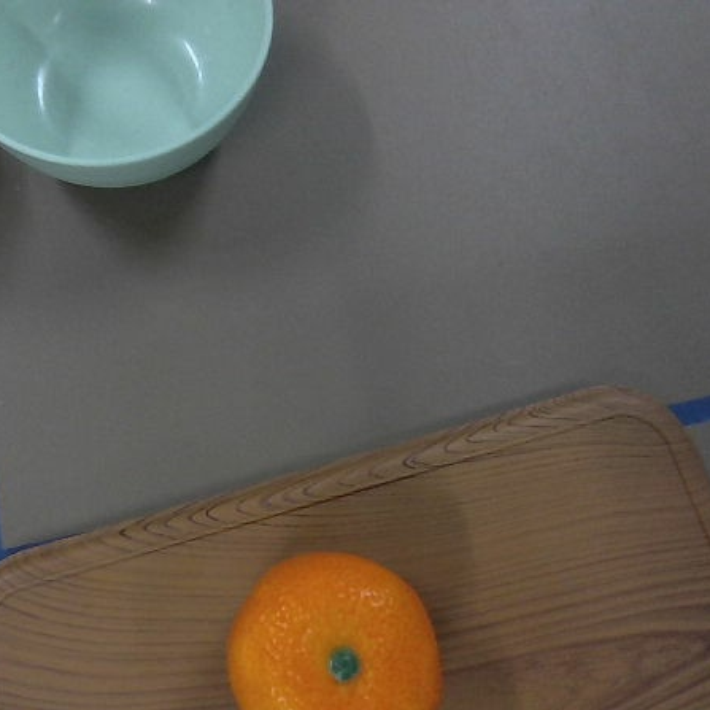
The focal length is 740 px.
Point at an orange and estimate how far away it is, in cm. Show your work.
Pixel: (335, 682)
Edges: (227, 657), (439, 657)
Span in the image = 439 - 227 = 212 px
Real span ≈ 6.7 cm
Depth = focal length · real span / span in the image = 740 · 6.7 / 212 = 23.4 cm
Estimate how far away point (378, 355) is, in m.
0.317
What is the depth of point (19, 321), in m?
0.322
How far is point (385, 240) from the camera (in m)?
0.331
